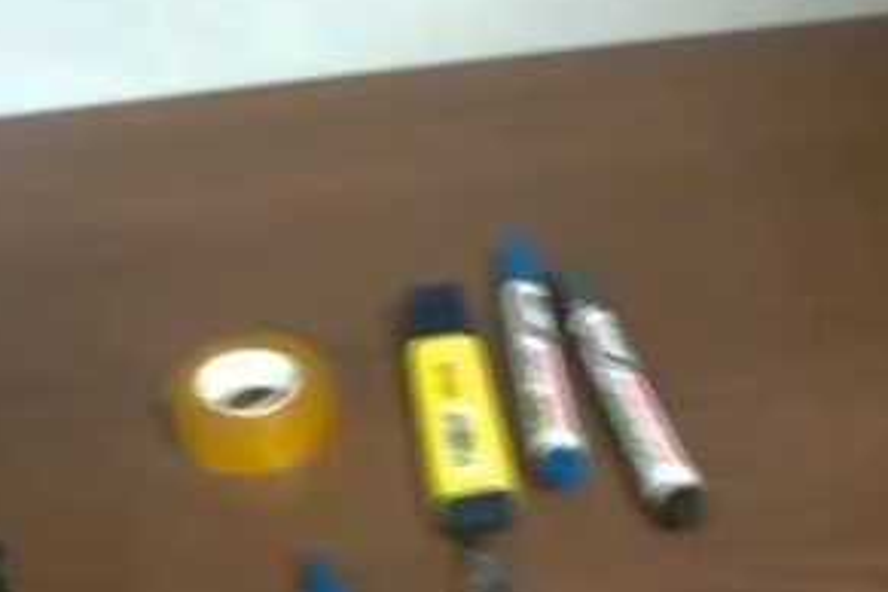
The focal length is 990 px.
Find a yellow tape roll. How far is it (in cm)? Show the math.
Location: (251, 386)
Opposite edges: (175, 421), (330, 390)
Size in the image = √((330 − 175)² + (421 − 390)²) = 158 px
True size ≈ 5.4 cm
Distance = focal length × true size / size in the image = 990 × 5.4 / 158 = 33.8 cm
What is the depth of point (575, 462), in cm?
32.3
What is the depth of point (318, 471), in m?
0.339
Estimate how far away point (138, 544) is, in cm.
31.5
